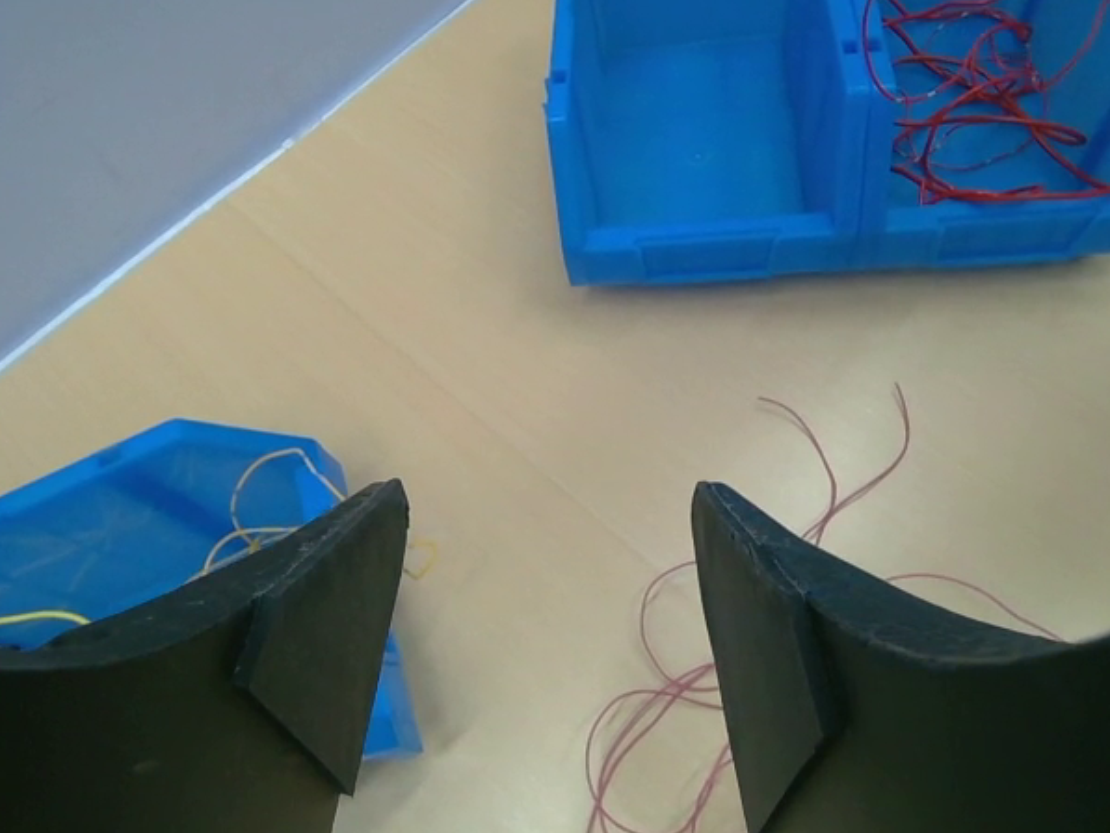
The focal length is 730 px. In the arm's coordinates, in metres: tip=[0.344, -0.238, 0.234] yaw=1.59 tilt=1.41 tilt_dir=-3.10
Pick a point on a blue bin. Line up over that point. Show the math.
Blue bin: at (106, 534)
Where the gripper would land: (640, 682)
Offset right in the image ~ -0.234 m
Offset up in the image ~ 0.058 m
Image right, in the arm's axes = (cos(yaw), sin(yaw)) = (cos(1.59), sin(1.59)) = (-0.019, 1.000)
Image up, in the arm's axes = (-sin(yaw), cos(yaw)) = (-1.000, -0.019)
Move = offset right * image right + offset up * image up = -0.234 * (-0.019, 1.000) + 0.058 * (-1.000, -0.019) = (-0.054, -0.235) m
Target = tip + move = (0.344, -0.238) + (-0.054, -0.235) = (0.290, -0.473) m
Length of the move = sqrt((-0.054)**2 + (-0.235)**2) = 0.241 m
Lined up to begin with (within 0.02 m)? 0.241 >= 0.02, so no
